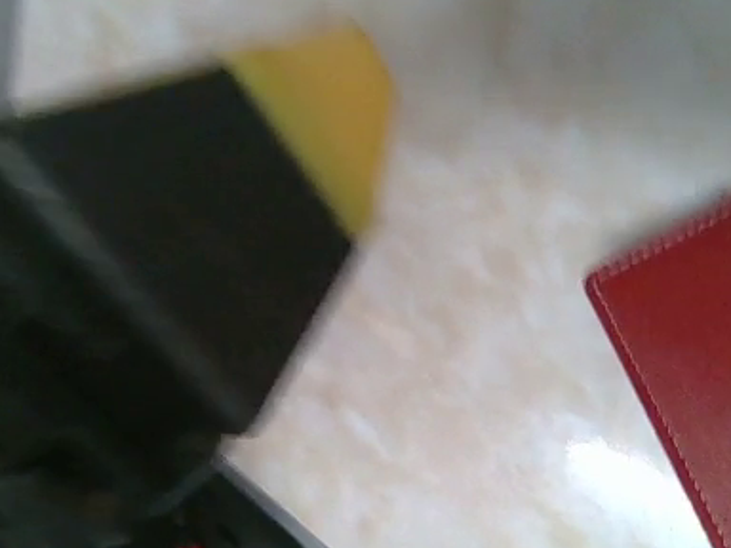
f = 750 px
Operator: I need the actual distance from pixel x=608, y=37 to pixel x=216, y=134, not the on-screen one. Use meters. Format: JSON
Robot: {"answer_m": 0.154}
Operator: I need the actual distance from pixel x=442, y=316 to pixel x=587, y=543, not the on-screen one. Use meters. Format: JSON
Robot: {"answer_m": 0.086}
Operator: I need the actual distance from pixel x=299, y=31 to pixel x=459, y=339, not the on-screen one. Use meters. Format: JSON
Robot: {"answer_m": 0.140}
